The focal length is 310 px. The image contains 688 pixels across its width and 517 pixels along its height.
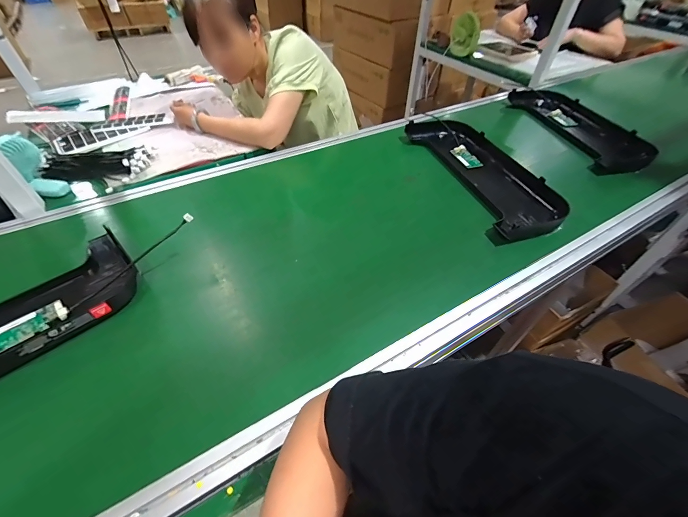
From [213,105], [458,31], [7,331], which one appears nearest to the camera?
[7,331]

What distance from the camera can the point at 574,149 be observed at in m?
0.93

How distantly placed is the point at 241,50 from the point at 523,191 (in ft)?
2.65

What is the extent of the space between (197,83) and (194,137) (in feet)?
1.61

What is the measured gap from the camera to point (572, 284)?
104.7 centimetres

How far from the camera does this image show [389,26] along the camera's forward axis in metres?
1.87

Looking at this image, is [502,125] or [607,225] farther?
[502,125]

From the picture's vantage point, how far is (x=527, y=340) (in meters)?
1.15

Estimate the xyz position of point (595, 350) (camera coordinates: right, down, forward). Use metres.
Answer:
(0.938, 0.341, 1.164)

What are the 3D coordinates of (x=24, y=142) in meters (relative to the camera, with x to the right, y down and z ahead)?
(-0.699, -0.253, 0.684)

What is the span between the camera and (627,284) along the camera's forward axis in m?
1.28

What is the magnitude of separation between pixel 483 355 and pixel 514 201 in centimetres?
82.9

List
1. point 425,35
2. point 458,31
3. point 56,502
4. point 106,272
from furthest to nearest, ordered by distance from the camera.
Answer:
point 425,35 → point 458,31 → point 106,272 → point 56,502

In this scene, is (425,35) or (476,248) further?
(425,35)

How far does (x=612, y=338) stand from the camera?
3.793ft

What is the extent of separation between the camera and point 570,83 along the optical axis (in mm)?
1381

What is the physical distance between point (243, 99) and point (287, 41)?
285 millimetres

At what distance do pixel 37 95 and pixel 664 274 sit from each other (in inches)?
113.70

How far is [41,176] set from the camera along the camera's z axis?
76.4 centimetres

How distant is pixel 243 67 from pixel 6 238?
2.157 ft

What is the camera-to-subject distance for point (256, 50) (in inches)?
33.89

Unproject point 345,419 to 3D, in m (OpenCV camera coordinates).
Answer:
(0.001, 0.140, 0.271)

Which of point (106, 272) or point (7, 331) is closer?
point (7, 331)
